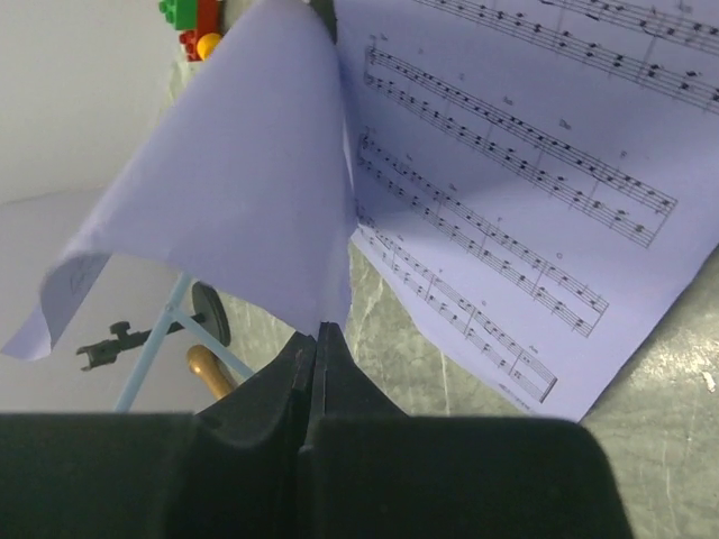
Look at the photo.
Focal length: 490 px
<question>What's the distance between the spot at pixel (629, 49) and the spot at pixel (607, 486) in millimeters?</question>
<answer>Around 184 millimeters</answer>
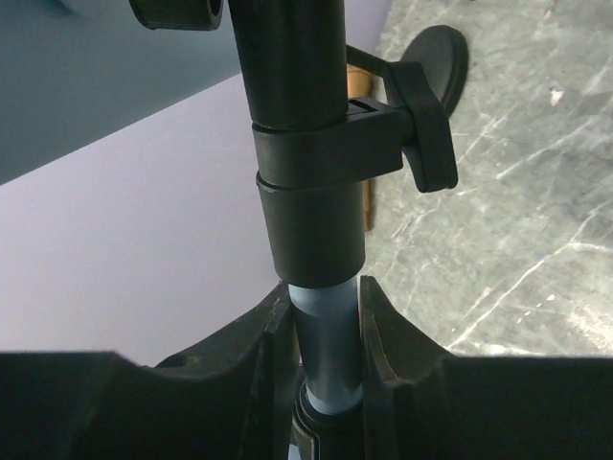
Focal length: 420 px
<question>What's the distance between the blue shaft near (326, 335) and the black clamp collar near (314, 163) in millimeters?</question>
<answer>Around 50 millimeters</answer>
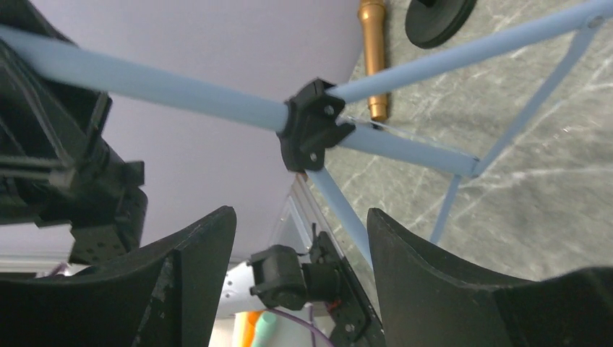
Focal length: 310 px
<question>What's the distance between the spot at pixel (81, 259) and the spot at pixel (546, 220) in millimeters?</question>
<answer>Around 442 millimeters</answer>
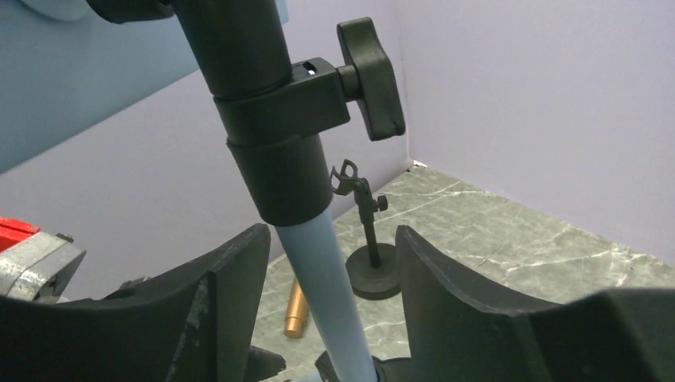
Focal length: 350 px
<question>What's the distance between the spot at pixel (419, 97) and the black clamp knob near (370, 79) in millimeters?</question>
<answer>Around 708 millimeters</answer>
